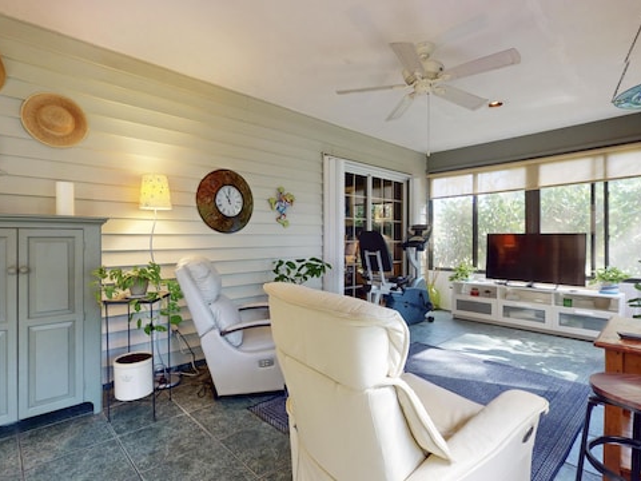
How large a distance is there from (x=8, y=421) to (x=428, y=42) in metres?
3.70

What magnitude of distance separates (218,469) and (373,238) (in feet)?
10.4

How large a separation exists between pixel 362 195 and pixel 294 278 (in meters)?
1.84

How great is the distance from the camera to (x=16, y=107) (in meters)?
2.36

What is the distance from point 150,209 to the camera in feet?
9.50

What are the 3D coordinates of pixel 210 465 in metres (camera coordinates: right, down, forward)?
(-0.60, 1.21, 1.90)

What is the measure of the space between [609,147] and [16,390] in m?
6.22

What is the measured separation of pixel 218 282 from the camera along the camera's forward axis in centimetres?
290

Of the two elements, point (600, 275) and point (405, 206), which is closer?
point (600, 275)

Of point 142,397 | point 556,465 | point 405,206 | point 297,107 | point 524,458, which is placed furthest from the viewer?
point 405,206

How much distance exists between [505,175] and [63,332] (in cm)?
563

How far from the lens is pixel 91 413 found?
7.81 ft

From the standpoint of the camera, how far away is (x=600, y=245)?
4734 millimetres

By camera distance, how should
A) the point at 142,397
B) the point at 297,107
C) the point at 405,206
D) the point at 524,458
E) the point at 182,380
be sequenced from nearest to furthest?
the point at 524,458 < the point at 142,397 < the point at 182,380 < the point at 297,107 < the point at 405,206

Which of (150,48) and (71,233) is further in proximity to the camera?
(150,48)

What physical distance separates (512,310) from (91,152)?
5151 millimetres

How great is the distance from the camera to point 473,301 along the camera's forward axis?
5246 mm

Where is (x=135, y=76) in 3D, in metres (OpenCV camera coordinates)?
(-1.53, -1.35, 2.89)

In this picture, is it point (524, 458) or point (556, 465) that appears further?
point (556, 465)

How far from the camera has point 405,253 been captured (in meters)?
5.69

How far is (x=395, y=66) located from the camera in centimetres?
305

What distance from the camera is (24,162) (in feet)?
7.85

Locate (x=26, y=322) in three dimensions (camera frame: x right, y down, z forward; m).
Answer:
(-1.81, 0.50, 2.12)
